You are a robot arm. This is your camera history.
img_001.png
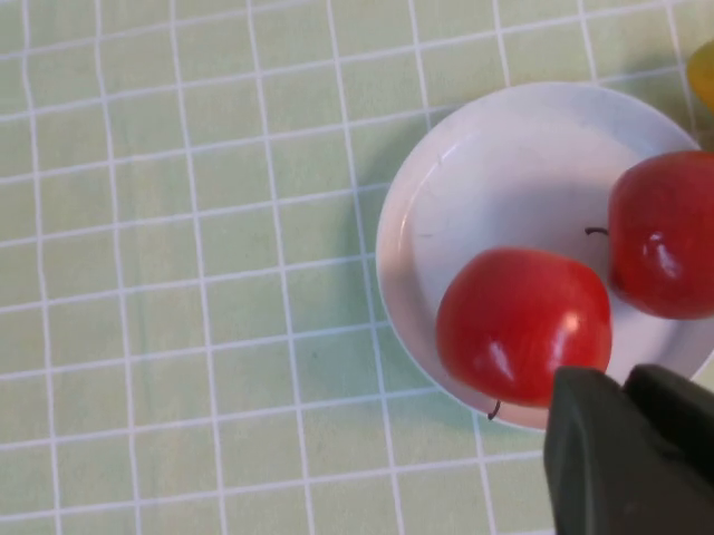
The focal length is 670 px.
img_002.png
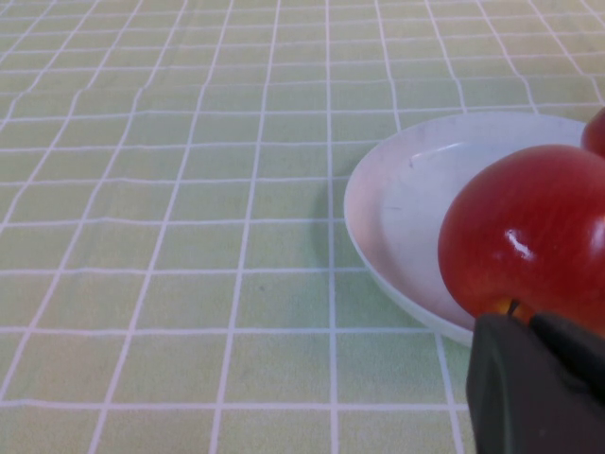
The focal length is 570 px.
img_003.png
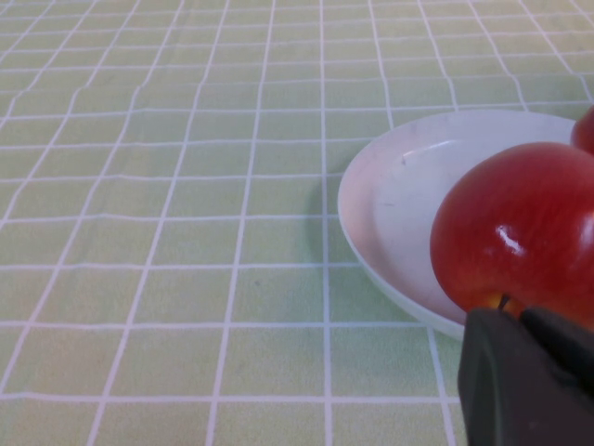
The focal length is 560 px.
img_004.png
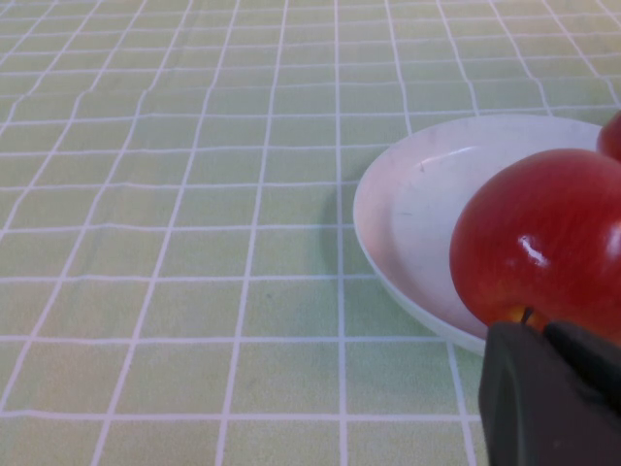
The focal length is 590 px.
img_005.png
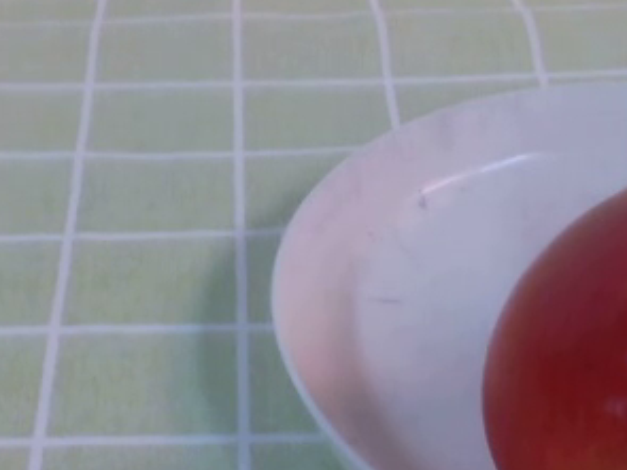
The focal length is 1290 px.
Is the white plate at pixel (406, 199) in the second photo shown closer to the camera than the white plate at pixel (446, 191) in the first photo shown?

Yes.

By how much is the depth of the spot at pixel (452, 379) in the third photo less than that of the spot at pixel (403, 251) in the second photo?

2.3 inches.

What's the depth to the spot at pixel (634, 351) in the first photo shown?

14.4 inches.

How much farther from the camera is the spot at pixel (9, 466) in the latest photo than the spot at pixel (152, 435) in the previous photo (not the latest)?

1.9 inches.

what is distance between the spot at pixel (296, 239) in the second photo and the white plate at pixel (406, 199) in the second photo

2.8 inches.

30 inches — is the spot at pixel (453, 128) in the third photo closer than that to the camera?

Yes.

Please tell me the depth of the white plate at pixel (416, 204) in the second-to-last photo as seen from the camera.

13.3 inches.

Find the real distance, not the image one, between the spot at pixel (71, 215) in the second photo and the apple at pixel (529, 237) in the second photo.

10.2 inches.

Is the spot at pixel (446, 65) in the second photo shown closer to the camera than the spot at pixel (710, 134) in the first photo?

No.

